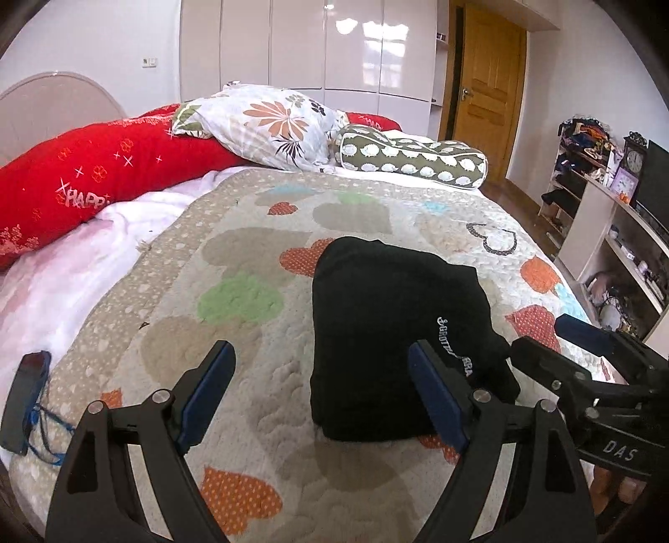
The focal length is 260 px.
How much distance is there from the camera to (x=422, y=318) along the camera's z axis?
20.3cm

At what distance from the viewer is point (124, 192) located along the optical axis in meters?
0.449

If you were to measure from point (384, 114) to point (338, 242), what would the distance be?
6.344 feet

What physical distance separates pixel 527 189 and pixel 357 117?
2337mm

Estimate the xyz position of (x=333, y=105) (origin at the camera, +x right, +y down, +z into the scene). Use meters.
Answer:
(0.096, -1.298, 1.690)

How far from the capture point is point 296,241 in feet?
1.156

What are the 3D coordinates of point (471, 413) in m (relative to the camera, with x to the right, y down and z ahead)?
(0.046, 0.044, 0.061)

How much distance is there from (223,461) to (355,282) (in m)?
0.183

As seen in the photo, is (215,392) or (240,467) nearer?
(215,392)

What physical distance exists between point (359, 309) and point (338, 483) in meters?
0.137

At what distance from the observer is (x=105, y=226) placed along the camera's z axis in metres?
0.415

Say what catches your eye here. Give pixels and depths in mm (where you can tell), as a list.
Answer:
- green patterned bolster (413, 161): 557 mm
- wooden door (488, 87): 1690 mm
- red bolster (96, 175)
- black pants (388, 333): 191 mm
- blue cord (35, 417)
- floral pillow (272, 120): 549 mm

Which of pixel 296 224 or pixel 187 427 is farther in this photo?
pixel 296 224

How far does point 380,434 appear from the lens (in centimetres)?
15.1

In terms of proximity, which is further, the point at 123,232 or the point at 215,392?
the point at 123,232

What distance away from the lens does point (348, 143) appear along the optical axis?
21.97 inches

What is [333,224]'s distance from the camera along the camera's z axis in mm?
379

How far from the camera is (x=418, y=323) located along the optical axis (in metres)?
0.200
